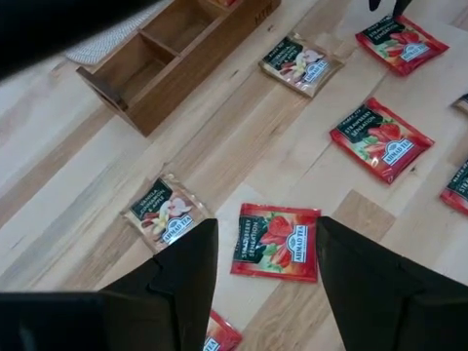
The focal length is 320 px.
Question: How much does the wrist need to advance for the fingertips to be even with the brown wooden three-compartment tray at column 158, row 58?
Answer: I'd say 30.7 centimeters.

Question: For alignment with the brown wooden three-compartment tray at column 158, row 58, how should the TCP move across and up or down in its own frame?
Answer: The in-plane displacement from the gripper axis to the brown wooden three-compartment tray at column 158, row 58 amounts to 10.9 centimeters to the left and 6.1 centimeters up.

